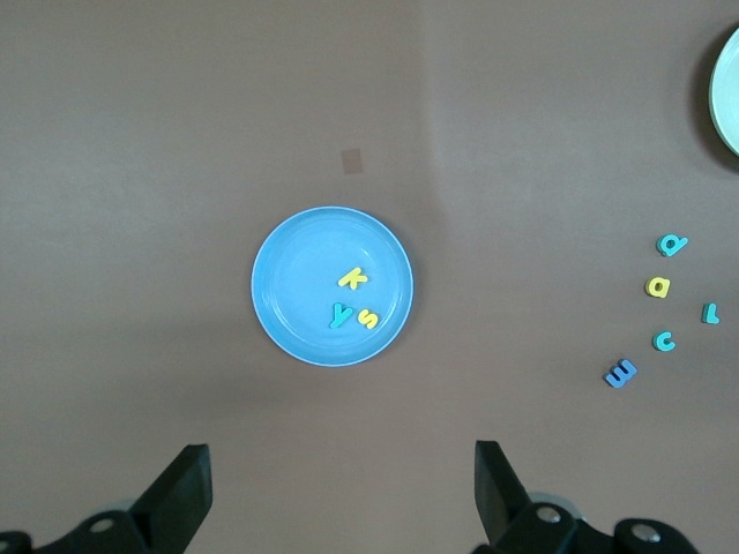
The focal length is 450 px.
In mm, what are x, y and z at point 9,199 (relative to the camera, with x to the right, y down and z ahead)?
(-459, -105, 561)

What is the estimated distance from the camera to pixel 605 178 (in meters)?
0.557

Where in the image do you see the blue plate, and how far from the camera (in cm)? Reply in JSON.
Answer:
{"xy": [295, 290], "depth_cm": 56.6}

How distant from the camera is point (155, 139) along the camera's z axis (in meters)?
0.553

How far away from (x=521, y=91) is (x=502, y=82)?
0.025 meters

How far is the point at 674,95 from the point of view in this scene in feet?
1.790

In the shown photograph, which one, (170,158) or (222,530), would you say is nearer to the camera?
(170,158)

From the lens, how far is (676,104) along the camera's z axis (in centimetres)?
54.7

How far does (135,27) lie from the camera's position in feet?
1.768

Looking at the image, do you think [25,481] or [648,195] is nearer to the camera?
[648,195]

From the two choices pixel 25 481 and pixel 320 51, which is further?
pixel 25 481

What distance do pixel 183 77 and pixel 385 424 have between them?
1.661 ft

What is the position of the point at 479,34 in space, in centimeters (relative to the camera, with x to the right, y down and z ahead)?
(12.9, -30.1, 53.9)

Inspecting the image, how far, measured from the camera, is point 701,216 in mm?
561

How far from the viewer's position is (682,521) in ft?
1.978

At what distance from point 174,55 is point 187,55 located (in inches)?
0.61

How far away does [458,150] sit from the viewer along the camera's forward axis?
1.816 feet

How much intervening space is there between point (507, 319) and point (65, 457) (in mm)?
617
